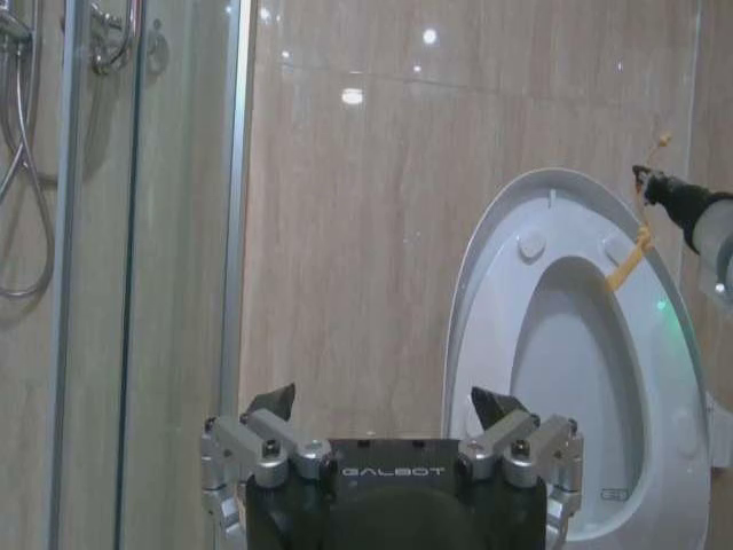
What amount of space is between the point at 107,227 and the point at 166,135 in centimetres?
17.0

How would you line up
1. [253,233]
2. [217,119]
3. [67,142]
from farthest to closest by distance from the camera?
[253,233] → [217,119] → [67,142]

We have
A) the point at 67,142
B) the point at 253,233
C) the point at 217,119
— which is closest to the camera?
the point at 67,142

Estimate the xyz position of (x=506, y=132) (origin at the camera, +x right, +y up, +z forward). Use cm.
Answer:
(33.6, 26.3, 88.5)

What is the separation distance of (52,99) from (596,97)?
1277 mm

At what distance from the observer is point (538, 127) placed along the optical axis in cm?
88.8

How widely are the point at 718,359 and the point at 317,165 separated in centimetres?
95.5

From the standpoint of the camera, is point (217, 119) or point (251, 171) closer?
point (217, 119)

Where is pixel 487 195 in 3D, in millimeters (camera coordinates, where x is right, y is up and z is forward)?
(286, 148, 879)

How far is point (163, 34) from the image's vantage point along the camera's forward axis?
0.535 metres

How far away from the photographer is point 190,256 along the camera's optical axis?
66.5 cm

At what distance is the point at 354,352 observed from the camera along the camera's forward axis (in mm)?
840

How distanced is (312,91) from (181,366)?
53.1 centimetres

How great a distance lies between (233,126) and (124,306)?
0.445 metres

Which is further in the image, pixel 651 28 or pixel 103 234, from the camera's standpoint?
pixel 651 28

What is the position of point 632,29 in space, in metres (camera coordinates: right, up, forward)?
(0.654, 0.458, 0.895)

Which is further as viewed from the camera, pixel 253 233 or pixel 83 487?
pixel 253 233

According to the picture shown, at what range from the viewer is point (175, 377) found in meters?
0.646

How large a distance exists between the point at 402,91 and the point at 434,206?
0.219 metres

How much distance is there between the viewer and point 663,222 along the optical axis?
901 mm

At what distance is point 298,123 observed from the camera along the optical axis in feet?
2.815

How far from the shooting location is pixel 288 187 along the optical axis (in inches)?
33.47

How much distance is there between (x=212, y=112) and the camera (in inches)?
28.96
